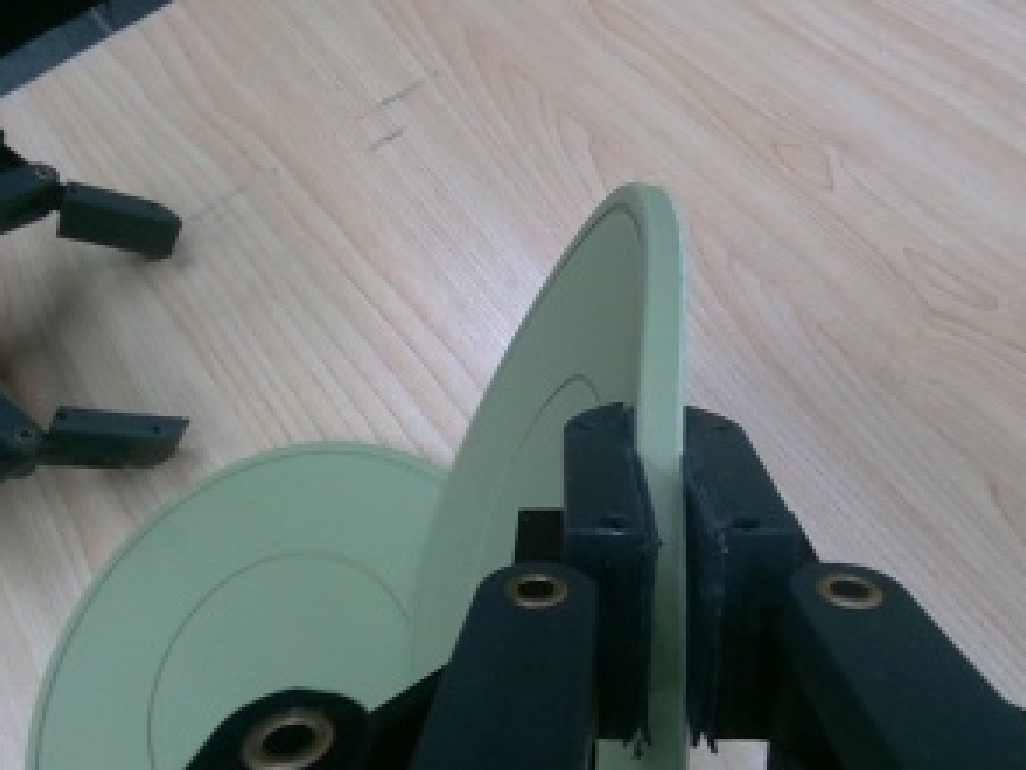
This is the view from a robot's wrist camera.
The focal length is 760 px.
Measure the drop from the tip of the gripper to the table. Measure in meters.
0.128 meters

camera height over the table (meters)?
0.233 meters

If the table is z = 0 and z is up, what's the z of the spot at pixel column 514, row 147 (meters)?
0.000 meters

